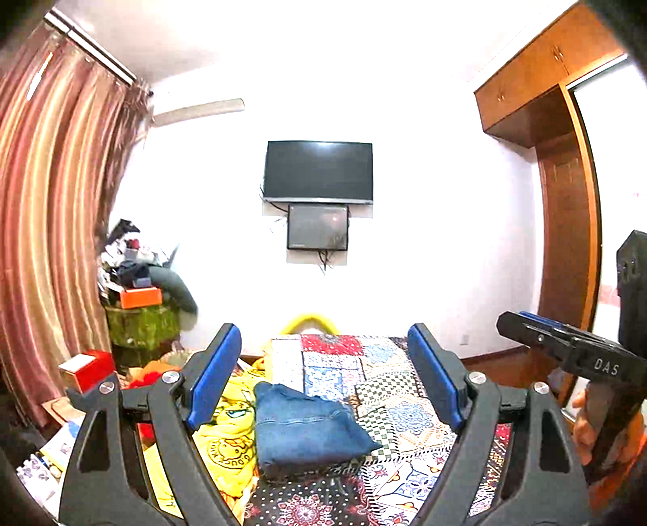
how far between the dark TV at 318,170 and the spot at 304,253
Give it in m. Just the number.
0.55
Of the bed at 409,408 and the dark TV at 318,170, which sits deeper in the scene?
dark TV
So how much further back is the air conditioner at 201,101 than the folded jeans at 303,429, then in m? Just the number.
0.93
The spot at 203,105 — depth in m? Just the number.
1.39
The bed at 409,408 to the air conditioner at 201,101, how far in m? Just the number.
2.06
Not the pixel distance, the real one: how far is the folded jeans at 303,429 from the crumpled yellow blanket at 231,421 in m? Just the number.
0.18
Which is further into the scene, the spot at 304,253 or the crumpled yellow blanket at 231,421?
spot at 304,253
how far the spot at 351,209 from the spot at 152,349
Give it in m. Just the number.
1.56
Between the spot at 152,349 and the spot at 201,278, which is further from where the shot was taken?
spot at 201,278
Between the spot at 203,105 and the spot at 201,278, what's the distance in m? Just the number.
1.27
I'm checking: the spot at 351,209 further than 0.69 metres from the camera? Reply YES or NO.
YES.
